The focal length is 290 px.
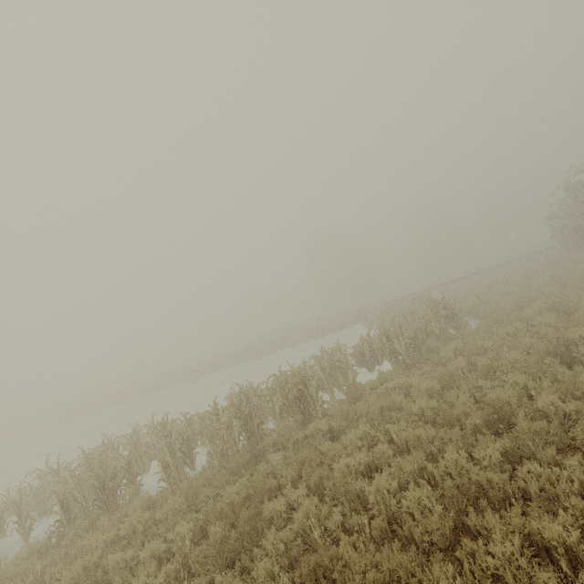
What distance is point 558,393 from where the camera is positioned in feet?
20.3

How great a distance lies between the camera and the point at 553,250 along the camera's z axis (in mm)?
31906

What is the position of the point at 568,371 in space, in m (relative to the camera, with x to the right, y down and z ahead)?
(6.41, 1.85, 6.78)

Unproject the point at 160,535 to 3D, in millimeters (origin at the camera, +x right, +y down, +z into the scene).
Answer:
(-2799, 5163, 6199)

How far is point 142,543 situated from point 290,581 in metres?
4.26

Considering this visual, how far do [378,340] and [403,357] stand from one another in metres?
1.79

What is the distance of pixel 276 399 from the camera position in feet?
34.1

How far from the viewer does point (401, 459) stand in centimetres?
605

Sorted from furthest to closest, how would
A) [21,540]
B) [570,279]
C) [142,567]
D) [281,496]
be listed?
1. [570,279]
2. [21,540]
3. [281,496]
4. [142,567]

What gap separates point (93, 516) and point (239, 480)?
13.4ft

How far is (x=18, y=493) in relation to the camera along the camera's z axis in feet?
37.8

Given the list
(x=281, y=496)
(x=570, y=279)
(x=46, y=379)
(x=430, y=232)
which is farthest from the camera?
(x=46, y=379)

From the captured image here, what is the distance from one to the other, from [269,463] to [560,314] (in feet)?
38.6

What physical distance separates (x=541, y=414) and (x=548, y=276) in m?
17.0

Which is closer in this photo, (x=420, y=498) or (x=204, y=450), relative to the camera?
(x=420, y=498)

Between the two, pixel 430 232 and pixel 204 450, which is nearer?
pixel 204 450

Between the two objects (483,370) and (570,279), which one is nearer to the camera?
(483,370)

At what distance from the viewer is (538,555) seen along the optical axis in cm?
346

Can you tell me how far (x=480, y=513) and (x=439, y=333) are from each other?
9.35 meters

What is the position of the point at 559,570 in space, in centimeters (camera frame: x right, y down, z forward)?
(300, 312, 327)
